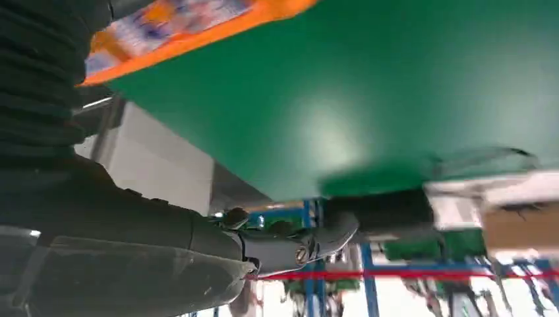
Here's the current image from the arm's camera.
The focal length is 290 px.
Depth estimate for the point at x=140, y=29, please. [inches] Answer: Estimated at 7.3 inches.
What distance is the point at x=528, y=263 from the camera at? [inches] Answer: Approximately 69.3 inches.
What's the depth of the point at x=109, y=45 in this frame? [inches] Answer: About 7.7 inches.
